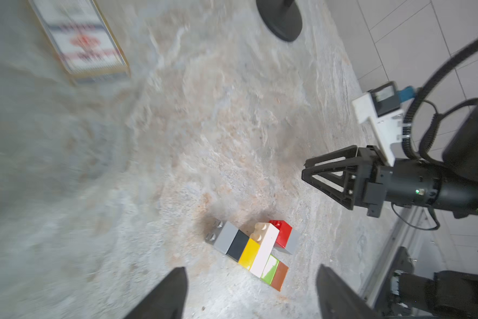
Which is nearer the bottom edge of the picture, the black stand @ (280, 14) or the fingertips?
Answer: The fingertips.
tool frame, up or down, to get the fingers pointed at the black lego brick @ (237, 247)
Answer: Down.
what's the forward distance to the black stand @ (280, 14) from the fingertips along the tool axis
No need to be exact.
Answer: 39cm.
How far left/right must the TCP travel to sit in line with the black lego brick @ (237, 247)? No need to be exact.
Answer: Left by 2cm.
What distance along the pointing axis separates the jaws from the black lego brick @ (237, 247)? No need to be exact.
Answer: 9cm.
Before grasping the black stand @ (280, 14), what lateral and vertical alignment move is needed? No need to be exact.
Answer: Right by 6cm / up by 18cm.
